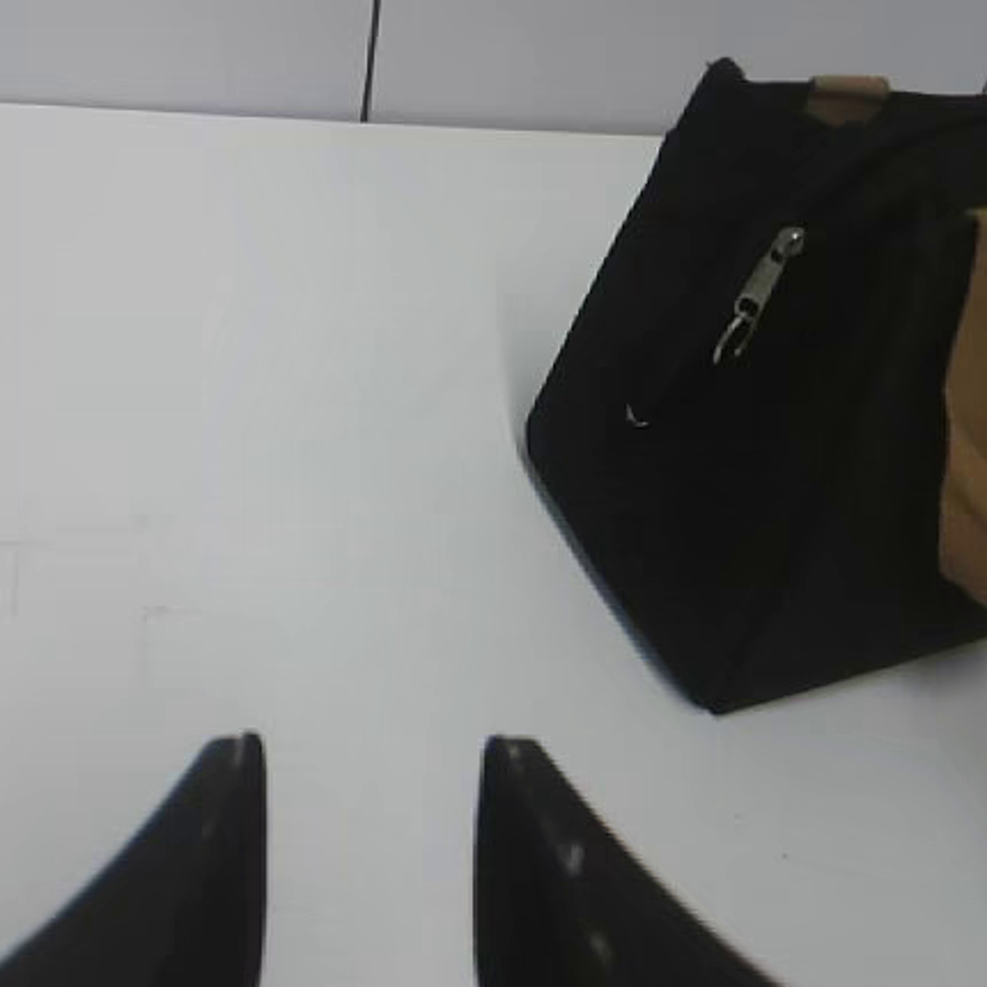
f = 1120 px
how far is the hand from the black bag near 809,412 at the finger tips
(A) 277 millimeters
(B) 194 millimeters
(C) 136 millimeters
(A)
